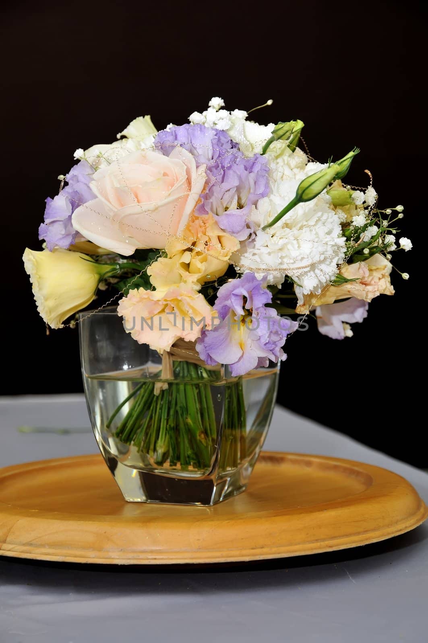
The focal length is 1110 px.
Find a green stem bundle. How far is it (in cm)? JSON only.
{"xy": [185, 420], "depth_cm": 73.1}
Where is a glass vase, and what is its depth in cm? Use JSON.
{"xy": [171, 415], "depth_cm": 73.3}
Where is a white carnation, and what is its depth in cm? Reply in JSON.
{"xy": [294, 231], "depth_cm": 68.0}
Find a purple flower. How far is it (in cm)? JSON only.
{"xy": [222, 175], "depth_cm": 68.1}
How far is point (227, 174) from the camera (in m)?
0.679
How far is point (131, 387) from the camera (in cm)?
74.1
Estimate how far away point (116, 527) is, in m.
0.650
